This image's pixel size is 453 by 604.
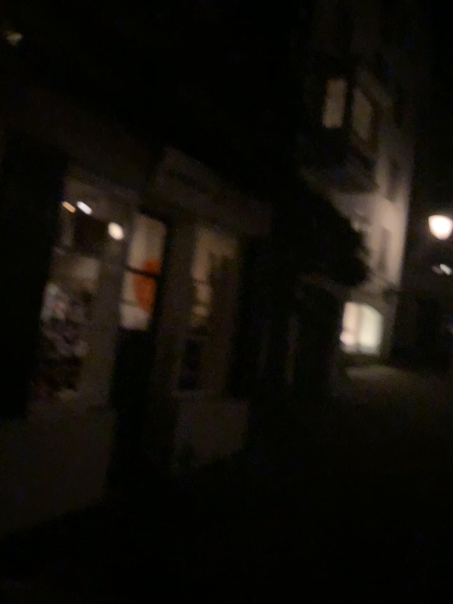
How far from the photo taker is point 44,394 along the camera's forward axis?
349cm

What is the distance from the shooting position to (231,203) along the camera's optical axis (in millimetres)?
4758

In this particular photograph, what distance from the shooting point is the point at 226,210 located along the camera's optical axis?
15.7 ft

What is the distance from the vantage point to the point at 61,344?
379 cm

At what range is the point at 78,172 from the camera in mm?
3523

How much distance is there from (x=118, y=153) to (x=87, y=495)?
2.52m

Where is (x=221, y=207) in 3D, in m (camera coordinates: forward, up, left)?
(4.72, 0.81, 0.04)

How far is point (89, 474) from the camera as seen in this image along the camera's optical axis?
3785 mm

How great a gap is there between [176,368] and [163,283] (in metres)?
0.80

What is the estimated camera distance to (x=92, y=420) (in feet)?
12.6

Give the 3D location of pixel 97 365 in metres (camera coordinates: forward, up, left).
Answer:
(4.02, -0.55, 1.01)

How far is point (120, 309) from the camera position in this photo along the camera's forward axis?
169 inches

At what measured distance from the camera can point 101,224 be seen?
12.6 ft

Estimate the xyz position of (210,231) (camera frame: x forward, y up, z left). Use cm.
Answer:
(478, 60, 15)
